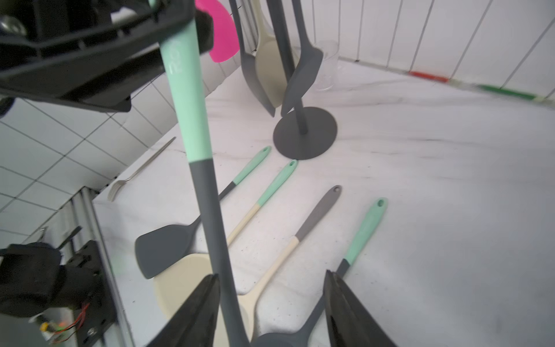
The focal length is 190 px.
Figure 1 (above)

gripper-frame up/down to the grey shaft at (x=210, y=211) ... 2.7 cm up
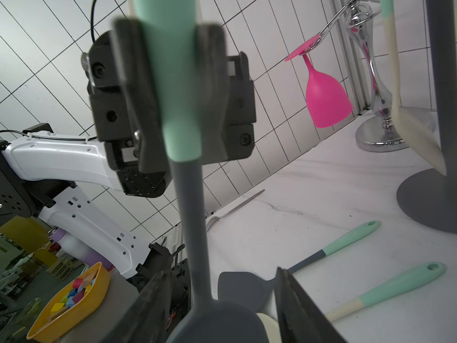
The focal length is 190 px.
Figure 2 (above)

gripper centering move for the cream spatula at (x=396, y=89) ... 23.0 cm right, then 6.6 cm up
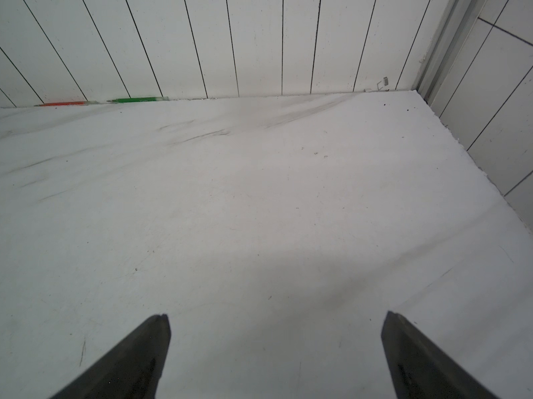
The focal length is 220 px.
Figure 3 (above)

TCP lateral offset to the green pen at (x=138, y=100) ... 23.9 cm left
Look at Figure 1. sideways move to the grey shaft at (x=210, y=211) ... 3.2 cm left
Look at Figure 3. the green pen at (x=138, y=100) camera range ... 38.7 cm
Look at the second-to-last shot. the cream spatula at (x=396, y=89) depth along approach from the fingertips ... 21.0 cm
